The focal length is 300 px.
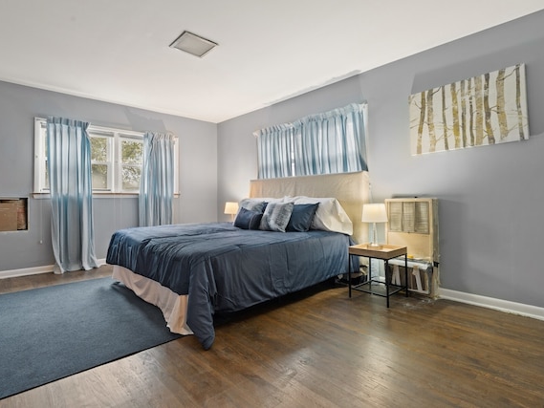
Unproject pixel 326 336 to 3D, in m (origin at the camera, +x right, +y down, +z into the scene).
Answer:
(0.40, 0.98, 2.24)

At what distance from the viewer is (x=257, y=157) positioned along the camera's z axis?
5.25 meters

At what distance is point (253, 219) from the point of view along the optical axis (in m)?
3.78

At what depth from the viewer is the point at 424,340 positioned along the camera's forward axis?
216 cm

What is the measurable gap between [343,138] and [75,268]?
4.17 metres

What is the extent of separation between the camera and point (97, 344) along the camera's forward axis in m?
2.16

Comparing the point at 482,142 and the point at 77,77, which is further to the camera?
the point at 77,77

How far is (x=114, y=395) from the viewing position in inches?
62.8

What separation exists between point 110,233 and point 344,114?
394 centimetres

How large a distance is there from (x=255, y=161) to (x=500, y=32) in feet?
11.7

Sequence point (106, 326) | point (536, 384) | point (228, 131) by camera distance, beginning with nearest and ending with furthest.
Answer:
point (536, 384) < point (106, 326) < point (228, 131)

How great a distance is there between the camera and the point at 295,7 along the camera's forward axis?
2.49 m

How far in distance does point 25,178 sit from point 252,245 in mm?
3541

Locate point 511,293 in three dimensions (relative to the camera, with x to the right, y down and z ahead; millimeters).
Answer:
(2114, 795, 2714)

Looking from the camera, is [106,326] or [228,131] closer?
[106,326]

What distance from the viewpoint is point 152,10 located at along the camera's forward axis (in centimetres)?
251

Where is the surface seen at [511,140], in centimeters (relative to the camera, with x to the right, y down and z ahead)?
(209, -55, 268)

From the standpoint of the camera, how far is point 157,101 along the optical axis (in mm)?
4876

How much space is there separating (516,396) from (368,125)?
2.89m

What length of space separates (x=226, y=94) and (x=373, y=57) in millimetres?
2134

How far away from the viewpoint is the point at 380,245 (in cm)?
328

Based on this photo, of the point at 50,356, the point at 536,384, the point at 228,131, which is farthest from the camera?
the point at 228,131

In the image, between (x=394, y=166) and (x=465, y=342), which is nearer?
(x=465, y=342)
